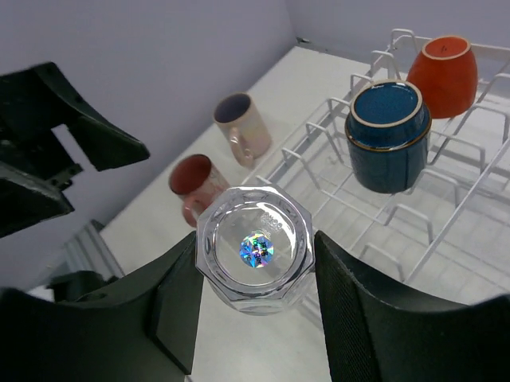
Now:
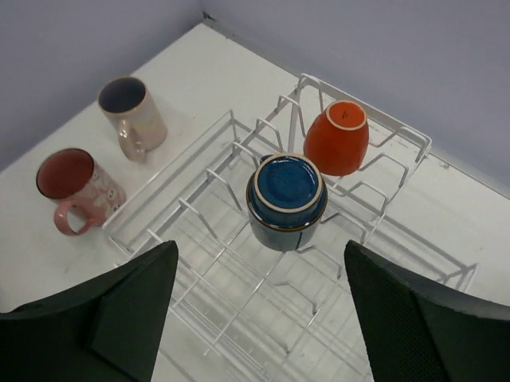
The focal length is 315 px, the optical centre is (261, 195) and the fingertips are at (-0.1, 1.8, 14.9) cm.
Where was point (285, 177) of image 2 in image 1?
[382, 101]
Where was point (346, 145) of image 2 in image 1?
[450, 77]
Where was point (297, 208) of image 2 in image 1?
[398, 121]
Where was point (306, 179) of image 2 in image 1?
[404, 98]
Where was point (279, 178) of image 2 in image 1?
[376, 102]
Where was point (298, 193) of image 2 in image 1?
[397, 111]
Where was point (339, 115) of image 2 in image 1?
[437, 50]
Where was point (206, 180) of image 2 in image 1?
[307, 139]
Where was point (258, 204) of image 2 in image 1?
[357, 128]
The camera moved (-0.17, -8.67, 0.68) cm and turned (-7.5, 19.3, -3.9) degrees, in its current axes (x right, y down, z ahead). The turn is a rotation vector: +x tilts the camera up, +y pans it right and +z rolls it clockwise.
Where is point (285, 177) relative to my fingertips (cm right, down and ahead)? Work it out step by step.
Match in image 1: (382, 101)
Lens distortion: small
Corrected for the turn = (382, 101) rotated by (7.5, -19.3, 3.9) degrees = (280, 67)
Parallax in y = 67 - 177 = -110 px
Pixels from centre = 67 - 195 = -128 px
Depth = (focal length * move down - pixels from centre * move ahead) / parallax = (315 * (-8.67) - (-128) * 0.68) / (-110) = (-2731.05 - (-87.04)) / (-110) = -2644.01 / (-110) = 24.0 cm
Right of the camera = (x - centre x) * depth / focal length = (285 - 261) * 24.0 / 315 = 1.8 cm
Down from the camera = (y - centre y) * depth / focal length = (177 - 195) * 24.0 / 315 = -1.4 cm
From the fingertips = (right, down, depth) - fingertips = (1.8, -1.4, 24.0) - (-0.1, 1.8, 14.9) = (1.9, -3.2, 9.1) cm
Between the fingers? no
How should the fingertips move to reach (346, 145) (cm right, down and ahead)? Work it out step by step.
Match in image 1: (450, 77)
Lens distortion: small
Corrected for the turn = (450, 77) rotated by (7.5, -19.3, 3.9) degrees = (340, 56)
Parallax in y = 56 - 145 = -89 px
Pixels from centre = 56 - 195 = -139 px
Depth = (focal length * move down - pixels from centre * move ahead) / parallax = (315 * (-8.67) - (-139) * 0.68) / (-89) = (-2731.05 - (-94.52)) / (-89) = -2636.53 / (-89) = 29.6 cm
Right of the camera = (x - centre x) * depth / focal length = (346 - 261) * 29.6 / 315 = 8.0 cm
Down from the camera = (y - centre y) * depth / focal length = (145 - 195) * 29.6 / 315 = -4.7 cm
From the fingertips = (right, down, depth) - fingertips = (8.0, -4.7, 29.6) - (-0.1, 1.8, 14.9) = (8.1, -6.5, 14.7) cm
Between the fingers? no
